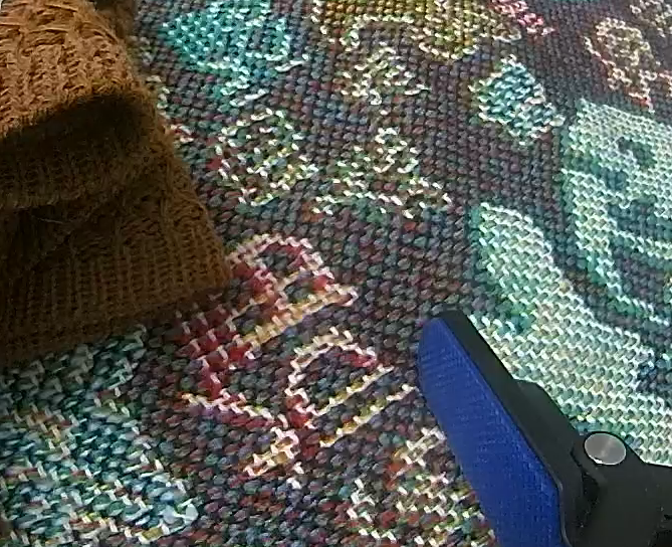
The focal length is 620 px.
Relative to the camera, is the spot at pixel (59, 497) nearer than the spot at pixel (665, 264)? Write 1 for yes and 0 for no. 1
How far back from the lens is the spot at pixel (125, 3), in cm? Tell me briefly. It's about 14.1 centimeters away.
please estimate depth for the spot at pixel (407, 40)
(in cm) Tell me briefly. 15.7 centimeters, roughly.
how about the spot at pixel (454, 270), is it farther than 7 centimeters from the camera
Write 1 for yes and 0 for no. 1
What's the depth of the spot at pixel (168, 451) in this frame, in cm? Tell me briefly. It's roughly 10.7 centimeters from the lens.
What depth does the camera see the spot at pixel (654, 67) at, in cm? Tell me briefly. It's 17.8 centimeters away.
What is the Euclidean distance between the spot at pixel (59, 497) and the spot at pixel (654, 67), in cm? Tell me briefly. Close to 20.2 centimeters.
